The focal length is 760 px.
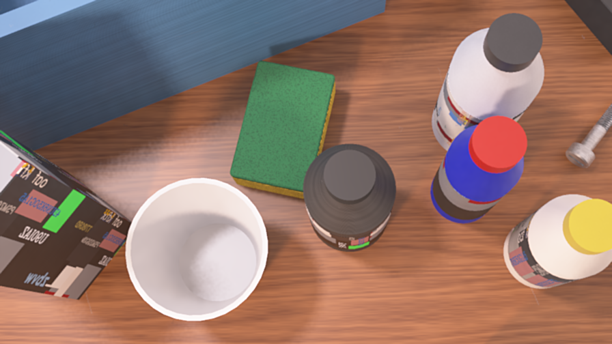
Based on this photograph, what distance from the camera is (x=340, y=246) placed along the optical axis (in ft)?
1.72

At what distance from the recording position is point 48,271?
0.47 metres

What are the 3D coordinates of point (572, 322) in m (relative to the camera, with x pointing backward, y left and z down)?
(-0.532, -0.187, 0.106)

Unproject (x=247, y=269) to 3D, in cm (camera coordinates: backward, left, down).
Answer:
(-54.8, 4.2, 7.1)

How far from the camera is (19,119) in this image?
52.2cm

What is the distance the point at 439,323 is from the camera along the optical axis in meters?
0.54

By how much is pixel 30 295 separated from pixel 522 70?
380 millimetres

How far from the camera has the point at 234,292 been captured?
545mm

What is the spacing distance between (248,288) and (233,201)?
0.06 metres

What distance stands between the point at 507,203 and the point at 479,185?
11.7 centimetres

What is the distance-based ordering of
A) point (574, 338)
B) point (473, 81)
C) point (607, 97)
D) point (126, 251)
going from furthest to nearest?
point (607, 97), point (574, 338), point (126, 251), point (473, 81)

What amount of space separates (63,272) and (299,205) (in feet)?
0.56

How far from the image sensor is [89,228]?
0.49 m

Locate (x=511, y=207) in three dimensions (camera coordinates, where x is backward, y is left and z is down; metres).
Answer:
(-0.553, -0.150, 0.026)

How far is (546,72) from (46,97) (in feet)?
1.19

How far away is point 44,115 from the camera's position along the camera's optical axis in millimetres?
532

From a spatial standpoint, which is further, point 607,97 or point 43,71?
point 607,97

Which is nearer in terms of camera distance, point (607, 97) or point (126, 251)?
point (126, 251)

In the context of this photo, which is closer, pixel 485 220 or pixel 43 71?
pixel 43 71

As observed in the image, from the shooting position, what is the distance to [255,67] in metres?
0.59

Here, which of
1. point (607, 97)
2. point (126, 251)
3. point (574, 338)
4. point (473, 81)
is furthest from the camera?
point (607, 97)

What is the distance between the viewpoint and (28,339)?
54.9cm

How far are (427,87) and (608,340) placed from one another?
223mm
